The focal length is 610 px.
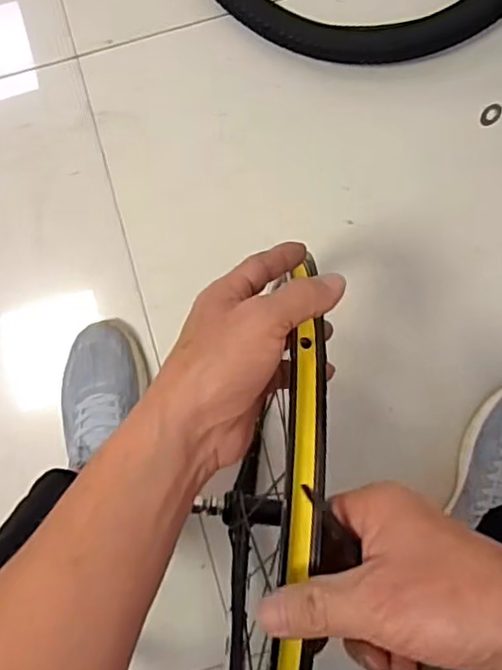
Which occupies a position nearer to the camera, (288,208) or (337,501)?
(337,501)

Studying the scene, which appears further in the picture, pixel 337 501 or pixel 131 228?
pixel 131 228

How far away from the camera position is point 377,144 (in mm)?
778

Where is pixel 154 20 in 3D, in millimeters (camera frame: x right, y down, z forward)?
(-130, -421, 763)

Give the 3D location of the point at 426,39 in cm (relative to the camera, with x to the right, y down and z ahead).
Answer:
(22.6, -37.9, 73.1)

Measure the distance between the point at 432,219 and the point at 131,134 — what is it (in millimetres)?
418

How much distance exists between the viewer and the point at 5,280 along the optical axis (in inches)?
32.15

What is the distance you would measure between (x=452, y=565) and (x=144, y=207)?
0.612m

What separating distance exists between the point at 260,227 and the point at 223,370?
51.7 centimetres

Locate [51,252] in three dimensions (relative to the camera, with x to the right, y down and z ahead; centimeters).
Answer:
(-26.7, -11.3, 81.3)

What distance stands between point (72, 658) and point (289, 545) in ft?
0.410

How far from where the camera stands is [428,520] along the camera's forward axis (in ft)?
1.049

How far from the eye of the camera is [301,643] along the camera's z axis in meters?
0.354

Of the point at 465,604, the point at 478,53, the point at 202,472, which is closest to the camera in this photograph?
the point at 465,604

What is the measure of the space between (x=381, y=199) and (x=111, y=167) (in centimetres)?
36.3

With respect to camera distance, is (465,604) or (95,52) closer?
(465,604)

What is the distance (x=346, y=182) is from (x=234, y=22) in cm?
26.0

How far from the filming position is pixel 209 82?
0.775 meters

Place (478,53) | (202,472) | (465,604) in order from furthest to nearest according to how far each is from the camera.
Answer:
(478,53) > (202,472) > (465,604)

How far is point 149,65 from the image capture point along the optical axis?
0.772 meters

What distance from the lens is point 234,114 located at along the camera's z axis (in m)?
0.782

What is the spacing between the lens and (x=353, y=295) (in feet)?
2.675

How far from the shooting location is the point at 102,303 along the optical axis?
81.2cm
